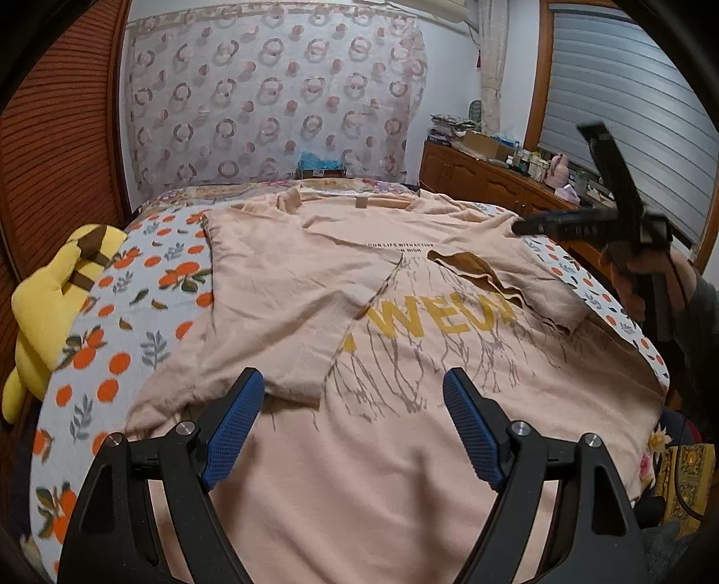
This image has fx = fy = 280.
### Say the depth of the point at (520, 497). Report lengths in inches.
Depth: 1.7 inches.

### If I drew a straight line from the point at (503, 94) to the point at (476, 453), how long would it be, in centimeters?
I get 241.1 centimeters.

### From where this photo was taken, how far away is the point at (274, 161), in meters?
Its depth is about 1.783 meters.

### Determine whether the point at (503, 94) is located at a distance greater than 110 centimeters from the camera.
yes

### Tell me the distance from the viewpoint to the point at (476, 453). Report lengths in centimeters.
It's about 7.4 centimeters away.

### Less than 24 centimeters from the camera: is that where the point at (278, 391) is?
yes

